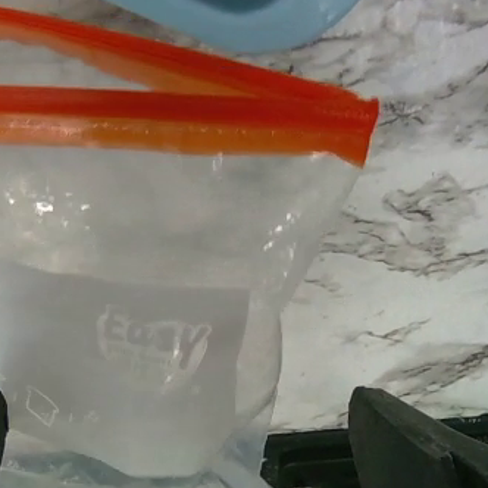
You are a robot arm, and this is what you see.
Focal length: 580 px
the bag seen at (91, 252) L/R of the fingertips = left
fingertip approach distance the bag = 8.6 centimetres
